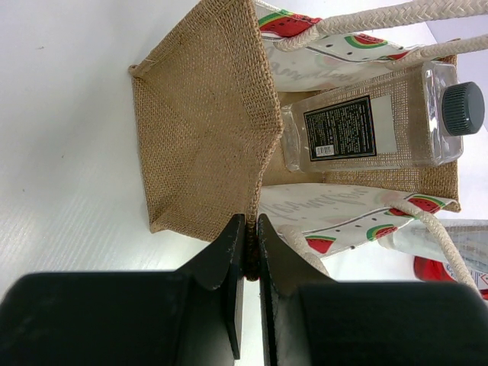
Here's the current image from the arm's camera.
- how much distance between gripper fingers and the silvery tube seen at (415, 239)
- 343 mm
